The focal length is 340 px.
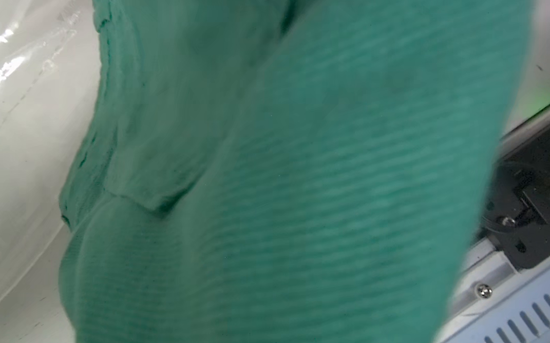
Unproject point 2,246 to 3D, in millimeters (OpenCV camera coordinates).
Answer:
(-229, 60, 250)

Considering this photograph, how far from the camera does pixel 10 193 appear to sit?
25.7 centimetres

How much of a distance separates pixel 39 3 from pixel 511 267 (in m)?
0.452

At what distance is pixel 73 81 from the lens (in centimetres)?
28.1

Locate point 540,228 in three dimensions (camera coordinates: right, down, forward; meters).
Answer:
(0.193, 0.041, 0.308)

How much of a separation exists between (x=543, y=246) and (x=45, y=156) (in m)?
0.400

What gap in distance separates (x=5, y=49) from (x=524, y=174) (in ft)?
1.473

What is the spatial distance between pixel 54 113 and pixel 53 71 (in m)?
0.037

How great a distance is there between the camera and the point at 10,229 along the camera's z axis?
253mm

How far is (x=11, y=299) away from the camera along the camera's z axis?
0.803 feet

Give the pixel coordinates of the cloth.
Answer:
(300, 247)

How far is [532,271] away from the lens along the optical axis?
310 mm

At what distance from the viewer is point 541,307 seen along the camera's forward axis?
306mm

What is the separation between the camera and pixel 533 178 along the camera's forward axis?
1.022 ft

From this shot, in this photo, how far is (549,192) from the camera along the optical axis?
31.0 cm
